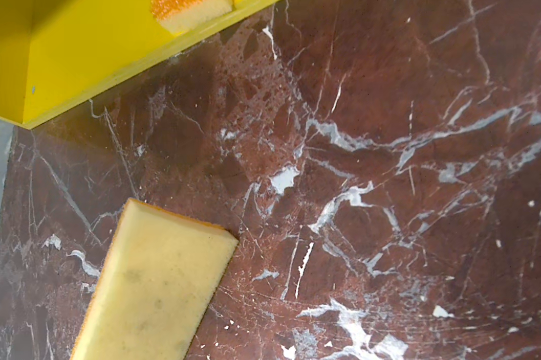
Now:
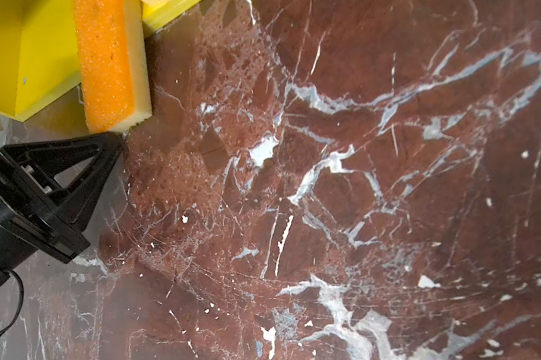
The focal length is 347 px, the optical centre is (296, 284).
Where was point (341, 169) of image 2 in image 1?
[360, 202]
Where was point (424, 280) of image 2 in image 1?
[438, 310]
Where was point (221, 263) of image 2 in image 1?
[241, 283]
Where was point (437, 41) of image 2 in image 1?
[452, 94]
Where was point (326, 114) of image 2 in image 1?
[346, 151]
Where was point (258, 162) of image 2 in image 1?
[278, 190]
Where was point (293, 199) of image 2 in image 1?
[313, 227]
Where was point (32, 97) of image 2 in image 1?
[42, 107]
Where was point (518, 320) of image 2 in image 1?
[524, 350]
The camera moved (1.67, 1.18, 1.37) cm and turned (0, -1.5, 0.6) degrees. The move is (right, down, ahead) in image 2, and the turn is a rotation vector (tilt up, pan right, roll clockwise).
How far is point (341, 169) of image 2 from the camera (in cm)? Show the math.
Same point in image 1: (360, 202)
Lens distortion: small, but non-square pixels can throw off triangulation
Depth by eye ≈ 17.0 cm
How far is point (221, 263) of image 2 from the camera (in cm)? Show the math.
Same point in image 1: (241, 283)
Lens distortion: small
Without the rotation = (241, 283) rotated by (0, 1.5, -0.6) degrees = (250, 284)
Shift in x = 250 - 221 = 29 px
Pixels from centre = 250 - 296 = -46 px
Depth = (focal length * move right - pixels from centre * move ahead) / shift = (347 * 1.67 - (-46) * 1.37) / 29 = (579.49 - (-63.02)) / 29 = 642.51 / 29 = 22.2 cm
